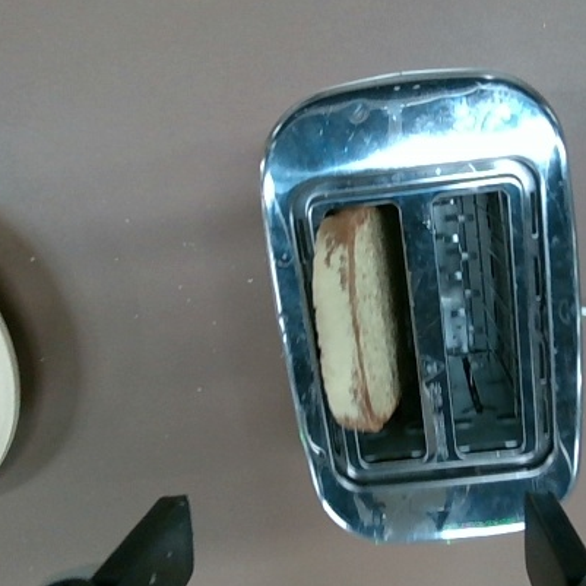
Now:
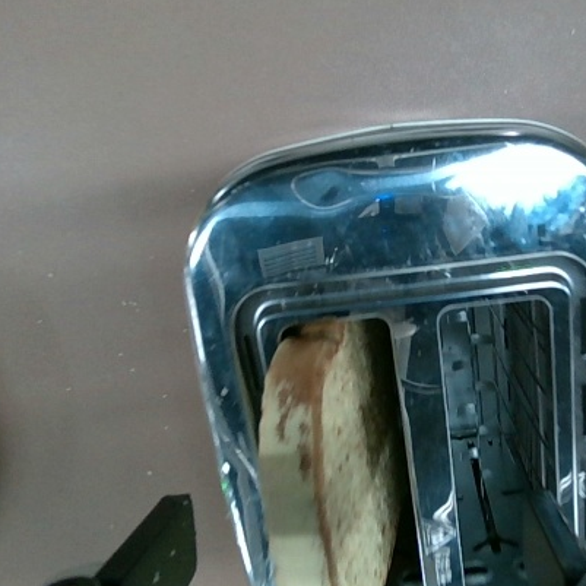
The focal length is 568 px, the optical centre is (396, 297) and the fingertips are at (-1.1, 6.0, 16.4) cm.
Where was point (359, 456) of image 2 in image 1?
[377, 305]
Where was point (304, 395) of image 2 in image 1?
[343, 239]
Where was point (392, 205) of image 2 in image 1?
[400, 122]
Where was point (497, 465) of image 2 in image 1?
[484, 368]
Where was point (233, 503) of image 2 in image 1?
[286, 345]
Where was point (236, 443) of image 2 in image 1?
[292, 293]
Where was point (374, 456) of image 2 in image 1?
[386, 317]
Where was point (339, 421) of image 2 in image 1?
[364, 269]
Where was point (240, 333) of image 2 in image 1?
[296, 217]
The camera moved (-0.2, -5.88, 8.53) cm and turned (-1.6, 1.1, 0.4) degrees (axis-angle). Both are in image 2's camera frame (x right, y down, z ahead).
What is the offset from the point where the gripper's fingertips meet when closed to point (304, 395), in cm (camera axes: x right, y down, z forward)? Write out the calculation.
Match in image 1: (343, 239)
Lens distortion: small
Corrected for the turn = (343, 239) rotated by (1.6, -1.1, -0.4) degrees = (331, 223)
Parallax in y = 223 - 395 = -172 px
Pixels from centre = 223 - 297 = -74 px
Depth = (focal length × move down - pixels from centre × move ahead) / parallax = (568 × (-5.88) - (-74) × 8.53) / (-172) = (-3339.84 - (-631.22)) / (-172) = -2708.62 / (-172) = 15.7 cm
Right of the camera = (x - centre x) × depth / focal length = (304 - 396) × 15.7 / 568 = -2.5 cm
Down from the camera = (y - centre y) × depth / focal length = (395 - 297) × 15.7 / 568 = 2.7 cm
From the fingertips = (right, down, depth) - fingertips = (-2.5, 2.7, 15.7) - (-1.1, 6.0, 16.4) = (-1.4, -3.3, -0.7) cm
Is that point where the fingertips would close? no
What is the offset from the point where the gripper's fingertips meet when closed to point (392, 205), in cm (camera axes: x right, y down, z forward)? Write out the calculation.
Match in image 1: (400, 122)
Lens distortion: small
Corrected for the turn = (400, 122) rotated by (1.6, -1.1, -0.4) degrees = (388, 104)
Parallax in y = 104 - 205 = -101 px
Pixels from centre = 104 - 297 = -193 px
Depth = (focal length × move down - pixels from centre × move ahead) / parallax = (568 × (-5.88) - (-193) × 8.53) / (-101) = (-3339.84 - (-1646.29)) / (-101) = -1693.55 / (-101) = 16.8 cm
Right of the camera = (x - centre x) × depth / focal length = (392 - 396) × 16.8 / 568 = -0.1 cm
Down from the camera = (y - centre y) × depth / focal length = (205 - 297) × 16.8 / 568 = -2.7 cm
From the fingertips = (right, down, depth) - fingertips = (-0.1, -2.7, 16.8) - (-1.1, 6.0, 16.4) = (1.0, -8.7, 0.4) cm
Is that point where the fingertips would close? no
